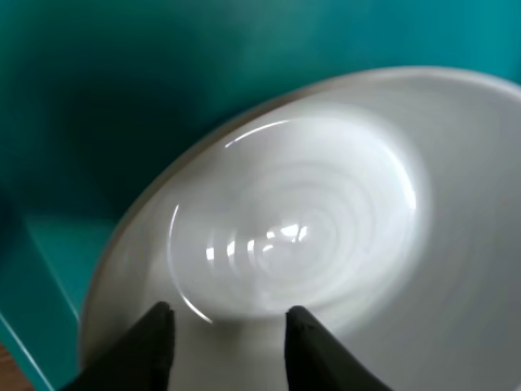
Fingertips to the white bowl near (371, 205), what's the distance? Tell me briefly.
0.057m from the fingertips.
